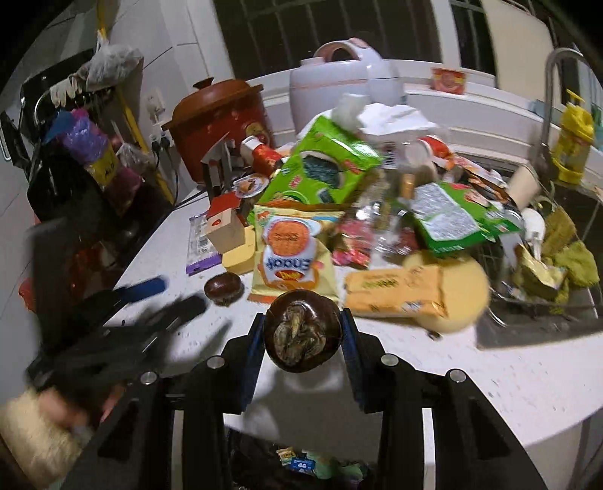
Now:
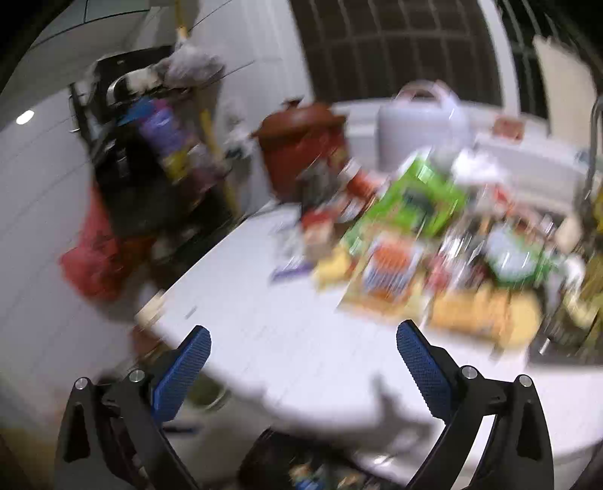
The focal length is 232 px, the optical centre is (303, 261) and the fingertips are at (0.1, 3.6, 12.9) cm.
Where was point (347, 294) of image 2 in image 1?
[255, 281]
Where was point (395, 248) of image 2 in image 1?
[293, 222]
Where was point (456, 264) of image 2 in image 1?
[374, 233]
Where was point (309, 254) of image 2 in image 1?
[213, 241]
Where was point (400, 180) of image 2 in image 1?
[301, 145]
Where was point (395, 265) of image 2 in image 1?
[294, 242]
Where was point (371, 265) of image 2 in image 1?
[269, 244]
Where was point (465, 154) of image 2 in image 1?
[376, 106]
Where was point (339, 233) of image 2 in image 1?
[245, 212]
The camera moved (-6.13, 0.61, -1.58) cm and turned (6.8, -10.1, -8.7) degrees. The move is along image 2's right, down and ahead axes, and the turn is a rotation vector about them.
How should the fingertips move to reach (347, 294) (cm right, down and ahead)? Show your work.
In image 1: (255, 281)
Lens distortion: small
With the camera's turn undone = (255, 281) rotated by (-6.8, 10.1, 8.7) degrees = (292, 304)
Parallax in x = 292 − 347 = -55 px
Pixels from centre = 292 − 303 = -11 px
Depth = (focal length × move right − pixels from centre × move ahead) / parallax = (232 × (-6.13) − (-11) × (-1.58)) / (-55) = (-1422.16 − 17.38) / (-55) = -1439.54 / (-55) = 26.2 cm
Right of the camera ≈ 5.0 cm
Down from the camera ≈ 3.9 cm
From the fingertips = (right, down, depth) − fingertips = (5.0, 3.9, 26.2) − (0.1, 3.6, 12.9) = (4.9, 0.3, 13.3) cm
Is that point where the fingertips would close? no
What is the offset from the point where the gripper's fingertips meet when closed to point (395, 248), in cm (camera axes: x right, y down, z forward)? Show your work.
In image 1: (293, 222)
Lens distortion: too large to triangulate
Depth ≈ 21.8 cm
Right of the camera ≈ 9.1 cm
Down from the camera ≈ -1.3 cm
From the fingertips = (right, down, depth) − fingertips = (9.1, -1.3, 21.8) − (0.1, 3.6, 12.9) = (9.0, -4.9, 8.9) cm
Is that point where the fingertips would close? no
